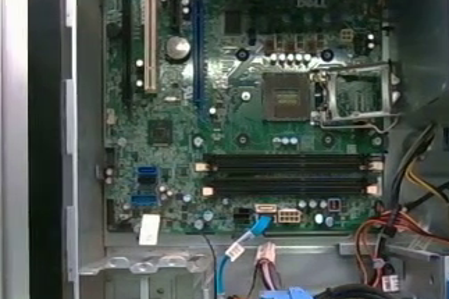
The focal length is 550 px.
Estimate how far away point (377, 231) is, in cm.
48.4
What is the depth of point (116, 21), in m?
0.476
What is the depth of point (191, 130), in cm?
48.0
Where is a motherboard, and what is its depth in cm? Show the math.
Pixel: (252, 79)
Edges: (106, 91), (393, 93)
Size in the image = √((393 − 106)² + (93 − 91)²) = 287 px
Real size ≈ 24.6 cm
Distance = focal length × real size / size in the image = 550 × 24.6 / 287 = 47.1 cm
